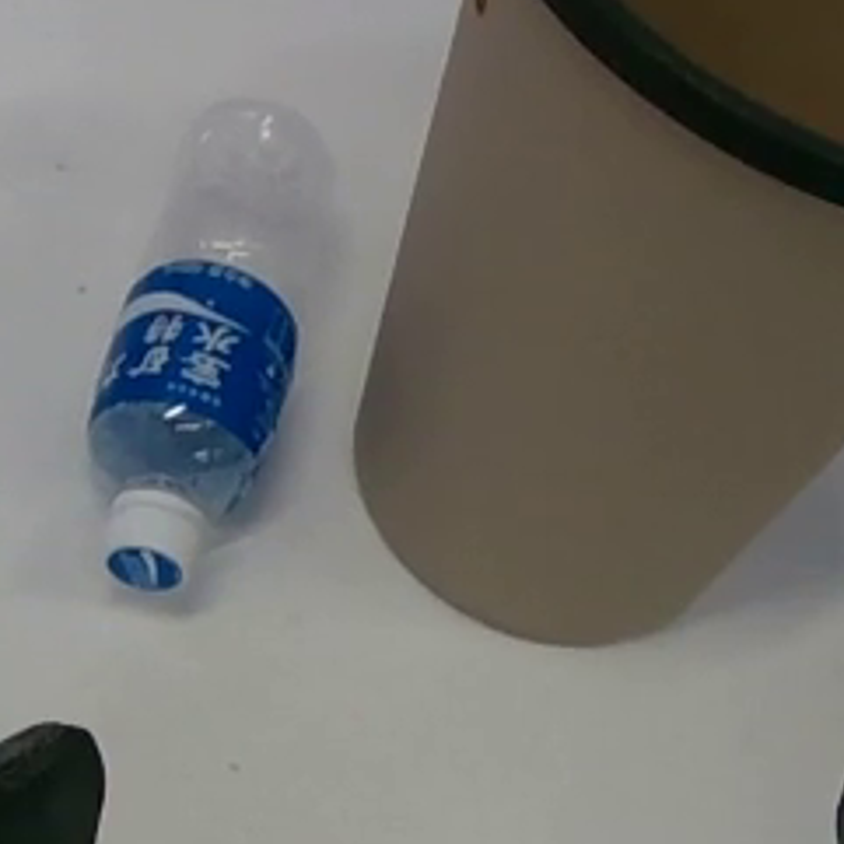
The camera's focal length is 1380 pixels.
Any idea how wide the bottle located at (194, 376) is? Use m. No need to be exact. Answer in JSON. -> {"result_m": 0.06}
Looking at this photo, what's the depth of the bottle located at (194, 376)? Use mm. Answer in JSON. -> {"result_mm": 459}
